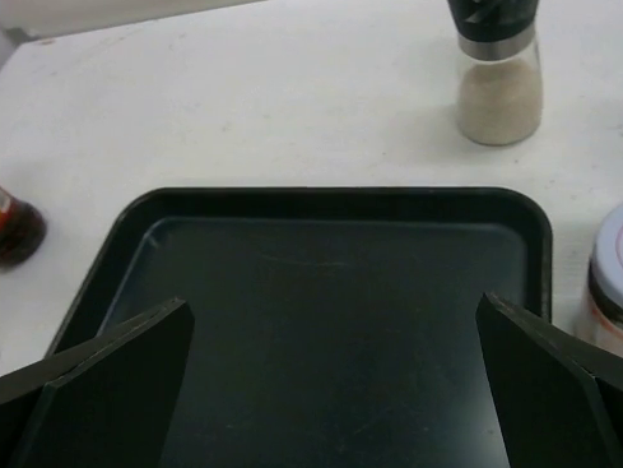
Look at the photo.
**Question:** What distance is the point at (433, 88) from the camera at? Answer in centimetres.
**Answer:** around 43.1 centimetres

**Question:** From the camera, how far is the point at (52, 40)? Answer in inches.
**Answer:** around 29.0 inches

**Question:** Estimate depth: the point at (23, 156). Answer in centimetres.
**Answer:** around 58.9 centimetres

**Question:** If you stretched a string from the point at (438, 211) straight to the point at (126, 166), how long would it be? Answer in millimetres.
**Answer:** around 322 millimetres

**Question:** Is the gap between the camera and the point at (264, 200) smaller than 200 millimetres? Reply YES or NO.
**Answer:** NO

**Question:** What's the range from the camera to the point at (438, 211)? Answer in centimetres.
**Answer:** around 34.7 centimetres

